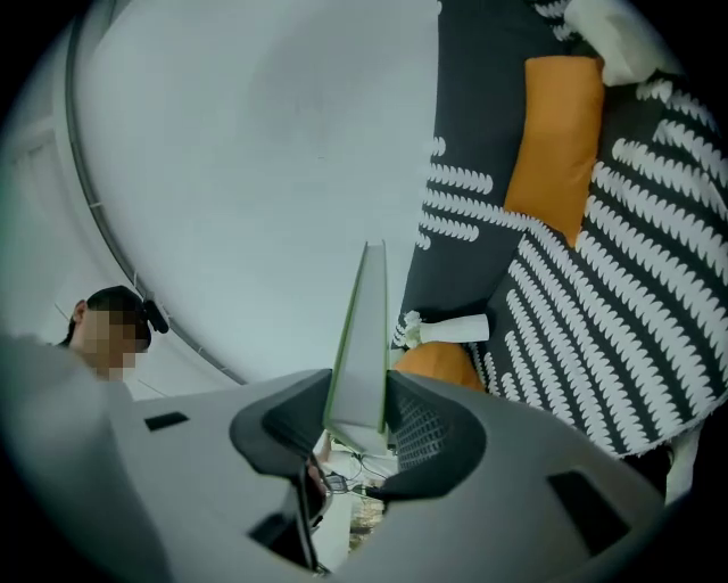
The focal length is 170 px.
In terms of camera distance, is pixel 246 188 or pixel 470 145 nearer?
pixel 470 145

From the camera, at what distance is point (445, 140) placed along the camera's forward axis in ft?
1.048

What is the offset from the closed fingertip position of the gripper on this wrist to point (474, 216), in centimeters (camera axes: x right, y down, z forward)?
(31.1, -24.5, 29.0)

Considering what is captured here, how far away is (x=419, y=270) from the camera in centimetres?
59.0

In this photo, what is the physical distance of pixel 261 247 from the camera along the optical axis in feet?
2.080

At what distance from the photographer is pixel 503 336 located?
444 millimetres

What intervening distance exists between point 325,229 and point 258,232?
275mm

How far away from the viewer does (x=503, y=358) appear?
422 mm

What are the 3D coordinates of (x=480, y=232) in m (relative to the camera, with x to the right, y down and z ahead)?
(0.332, -0.155, 0.416)

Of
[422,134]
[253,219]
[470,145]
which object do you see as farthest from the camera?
[253,219]

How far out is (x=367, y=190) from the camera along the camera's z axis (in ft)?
1.537

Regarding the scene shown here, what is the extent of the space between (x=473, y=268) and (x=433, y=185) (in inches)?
11.12

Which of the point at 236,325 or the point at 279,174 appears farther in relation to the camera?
the point at 236,325

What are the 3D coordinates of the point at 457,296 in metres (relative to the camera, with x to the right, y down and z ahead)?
(0.347, 0.031, 0.577)

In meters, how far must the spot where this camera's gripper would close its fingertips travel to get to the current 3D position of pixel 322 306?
0.761

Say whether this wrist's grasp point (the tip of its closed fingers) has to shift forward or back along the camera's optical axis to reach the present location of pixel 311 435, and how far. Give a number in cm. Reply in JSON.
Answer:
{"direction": "back", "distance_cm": 2.7}

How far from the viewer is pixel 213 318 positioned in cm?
106.9

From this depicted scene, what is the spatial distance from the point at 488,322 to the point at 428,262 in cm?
31.7

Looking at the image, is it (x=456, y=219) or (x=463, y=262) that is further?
(x=463, y=262)

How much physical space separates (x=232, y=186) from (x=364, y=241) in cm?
51.5

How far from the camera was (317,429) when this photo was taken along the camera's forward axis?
8.5 cm

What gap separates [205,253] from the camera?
0.666m

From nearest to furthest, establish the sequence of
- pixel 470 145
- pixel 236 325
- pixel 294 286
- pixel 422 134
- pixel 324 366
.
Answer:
pixel 470 145, pixel 422 134, pixel 294 286, pixel 236 325, pixel 324 366

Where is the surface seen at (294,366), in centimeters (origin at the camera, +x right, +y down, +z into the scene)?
(-63.0, 72.1, 144.8)

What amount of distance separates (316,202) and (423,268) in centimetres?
41.5

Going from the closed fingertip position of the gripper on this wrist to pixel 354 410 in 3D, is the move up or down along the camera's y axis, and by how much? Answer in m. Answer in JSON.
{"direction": "down", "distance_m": 0.018}

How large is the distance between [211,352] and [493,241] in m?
2.651
